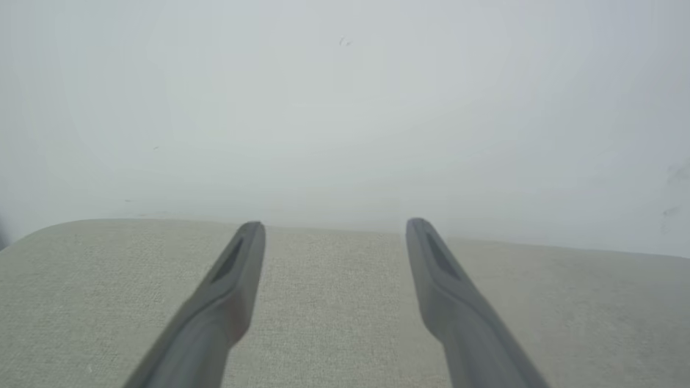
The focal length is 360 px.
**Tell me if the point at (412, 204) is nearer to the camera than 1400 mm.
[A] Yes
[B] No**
A

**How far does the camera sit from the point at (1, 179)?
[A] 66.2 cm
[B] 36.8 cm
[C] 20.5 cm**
A

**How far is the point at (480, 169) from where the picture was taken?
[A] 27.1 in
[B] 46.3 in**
A

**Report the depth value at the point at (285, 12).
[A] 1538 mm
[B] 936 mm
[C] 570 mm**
C

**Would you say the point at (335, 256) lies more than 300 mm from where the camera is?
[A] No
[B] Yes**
B

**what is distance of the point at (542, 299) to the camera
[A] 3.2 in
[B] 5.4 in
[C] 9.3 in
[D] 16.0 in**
D

